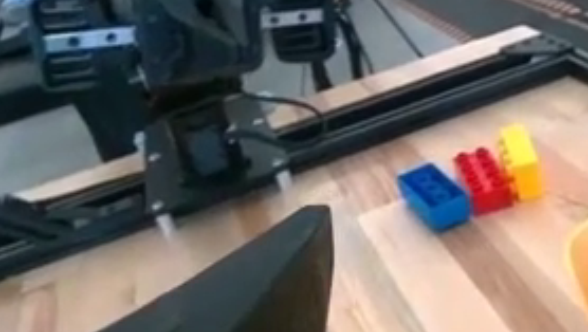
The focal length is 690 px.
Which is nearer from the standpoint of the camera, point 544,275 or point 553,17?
point 544,275

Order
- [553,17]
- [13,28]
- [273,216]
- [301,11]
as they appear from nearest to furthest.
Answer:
[301,11], [273,216], [13,28], [553,17]

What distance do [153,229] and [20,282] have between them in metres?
0.109

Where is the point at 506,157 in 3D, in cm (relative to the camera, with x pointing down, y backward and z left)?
(-0.6, -51.5, -16.5)

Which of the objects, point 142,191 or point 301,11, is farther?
point 142,191

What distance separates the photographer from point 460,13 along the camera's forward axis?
3.483m

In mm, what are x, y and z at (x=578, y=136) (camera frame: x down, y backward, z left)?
(-24, -558, -245)

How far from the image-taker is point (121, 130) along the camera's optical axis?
3.369 ft

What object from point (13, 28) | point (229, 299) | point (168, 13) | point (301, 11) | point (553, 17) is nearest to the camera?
point (229, 299)

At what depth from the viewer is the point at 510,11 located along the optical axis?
3319 mm

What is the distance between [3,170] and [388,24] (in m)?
1.858

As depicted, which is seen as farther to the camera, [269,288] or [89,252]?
[89,252]

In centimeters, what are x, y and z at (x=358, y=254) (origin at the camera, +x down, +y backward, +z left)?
(6.5, -51.1, -4.9)

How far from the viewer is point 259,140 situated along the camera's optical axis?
2.171 ft

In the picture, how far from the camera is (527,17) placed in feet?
10.403

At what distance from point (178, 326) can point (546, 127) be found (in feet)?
1.877

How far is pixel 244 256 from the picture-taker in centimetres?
8.8

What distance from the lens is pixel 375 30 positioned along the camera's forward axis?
3475 millimetres

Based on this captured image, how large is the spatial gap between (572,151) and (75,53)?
0.378 meters

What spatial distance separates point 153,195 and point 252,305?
1.862 feet

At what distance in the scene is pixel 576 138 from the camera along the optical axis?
1.822ft

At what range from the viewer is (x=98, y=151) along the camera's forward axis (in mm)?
1040

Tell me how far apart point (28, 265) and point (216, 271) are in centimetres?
58.9
